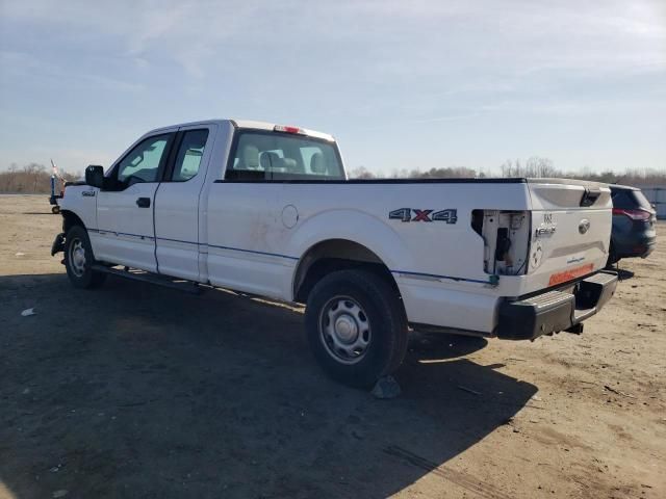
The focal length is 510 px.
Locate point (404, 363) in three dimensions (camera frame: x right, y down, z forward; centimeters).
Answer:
(66, 105, 471)

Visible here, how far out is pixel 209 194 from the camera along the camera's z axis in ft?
16.5

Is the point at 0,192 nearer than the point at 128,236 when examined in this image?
No

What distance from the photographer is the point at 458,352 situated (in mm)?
5078

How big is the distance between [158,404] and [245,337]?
1749 mm

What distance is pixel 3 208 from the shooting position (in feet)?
74.7

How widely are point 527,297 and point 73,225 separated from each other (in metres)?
6.45

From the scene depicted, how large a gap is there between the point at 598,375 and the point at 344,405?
7.82 ft

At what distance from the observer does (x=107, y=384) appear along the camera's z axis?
402 centimetres

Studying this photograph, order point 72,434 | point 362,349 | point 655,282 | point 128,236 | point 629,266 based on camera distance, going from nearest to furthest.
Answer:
point 72,434, point 362,349, point 128,236, point 655,282, point 629,266

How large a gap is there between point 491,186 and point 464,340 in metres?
2.53

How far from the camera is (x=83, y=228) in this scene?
7051 mm

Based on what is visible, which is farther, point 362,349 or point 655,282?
point 655,282

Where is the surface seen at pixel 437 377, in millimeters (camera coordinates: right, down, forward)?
(902, 1108, 4418)

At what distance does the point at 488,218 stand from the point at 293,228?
170 centimetres

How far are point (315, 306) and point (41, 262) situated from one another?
24.1 feet

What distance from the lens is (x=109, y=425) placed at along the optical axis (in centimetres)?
336

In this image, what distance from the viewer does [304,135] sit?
19.2 ft

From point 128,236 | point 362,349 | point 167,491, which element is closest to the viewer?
point 167,491

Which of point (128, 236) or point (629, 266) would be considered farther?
point (629, 266)

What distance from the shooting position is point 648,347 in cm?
530

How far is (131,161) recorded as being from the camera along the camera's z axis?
6.30 metres

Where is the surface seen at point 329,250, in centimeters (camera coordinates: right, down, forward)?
(-3, 0, 434)
